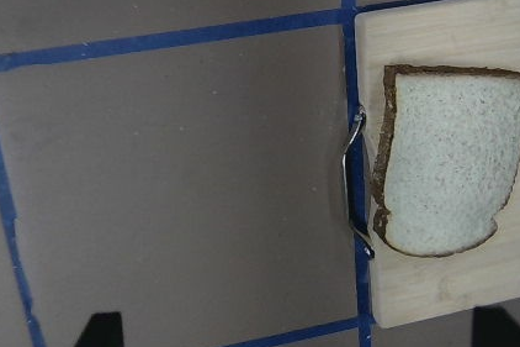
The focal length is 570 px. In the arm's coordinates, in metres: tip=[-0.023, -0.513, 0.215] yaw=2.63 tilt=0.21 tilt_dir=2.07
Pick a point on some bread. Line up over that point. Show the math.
Bread: at (455, 121)
Going straight down, the gripper lands at: (207, 127)
Gap right in the picture ≈ 0.164 m
Gap up in the picture ≈ -0.001 m
Picture right, in the arm's axes = (cos(yaw), sin(yaw)) = (cos(2.63), sin(2.63)) = (-0.872, 0.490)
Picture up, in the arm's axes = (-sin(yaw), cos(yaw)) = (-0.490, -0.872)
Move = gap right × picture right + gap up × picture up = 0.164 × (-0.872, 0.490) + (-0.001) × (-0.490, -0.872) = (-0.143, 0.081) m
Target = tip + move = (-0.023, -0.513) + (-0.143, 0.081) = (-0.166, -0.432) m
Distance to move = √((-0.143)² + 0.081²) = 0.164 m
Lined up before the move (within 0.02 m)? 0.164 ≥ 0.02, so no
